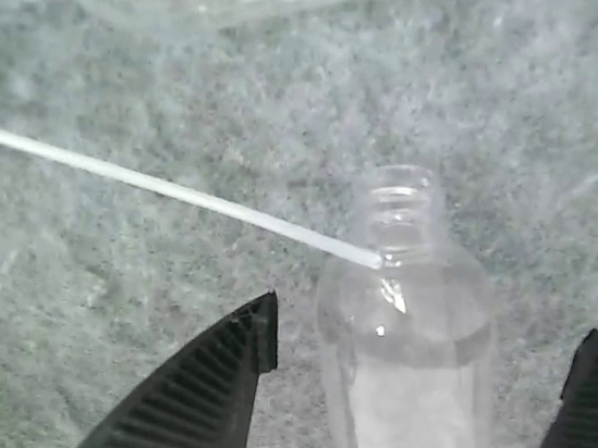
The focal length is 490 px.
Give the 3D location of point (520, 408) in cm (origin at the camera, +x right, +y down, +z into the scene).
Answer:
(7.0, 5.8, 15.2)

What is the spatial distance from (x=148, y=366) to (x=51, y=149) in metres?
0.071

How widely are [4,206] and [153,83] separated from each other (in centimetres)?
5.5

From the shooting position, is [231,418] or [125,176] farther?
[125,176]

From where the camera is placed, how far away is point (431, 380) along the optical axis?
0.148m

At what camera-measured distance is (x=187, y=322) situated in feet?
0.485

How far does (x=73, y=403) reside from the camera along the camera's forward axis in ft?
0.540

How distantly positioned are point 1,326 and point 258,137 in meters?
0.100

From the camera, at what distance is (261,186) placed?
128 mm

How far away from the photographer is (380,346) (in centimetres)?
14.5

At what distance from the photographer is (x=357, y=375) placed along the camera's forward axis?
0.492 ft

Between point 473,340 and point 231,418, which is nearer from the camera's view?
point 231,418

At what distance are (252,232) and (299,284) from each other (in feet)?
0.067

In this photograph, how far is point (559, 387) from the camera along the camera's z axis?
5.78 inches

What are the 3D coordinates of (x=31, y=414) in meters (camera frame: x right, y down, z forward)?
(-0.089, 0.064, 0.168)

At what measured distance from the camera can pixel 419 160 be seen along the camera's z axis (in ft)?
0.398

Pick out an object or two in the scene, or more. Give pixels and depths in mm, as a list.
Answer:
- uncapped bottle (413, 408): 153 mm

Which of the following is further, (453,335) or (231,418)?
(453,335)
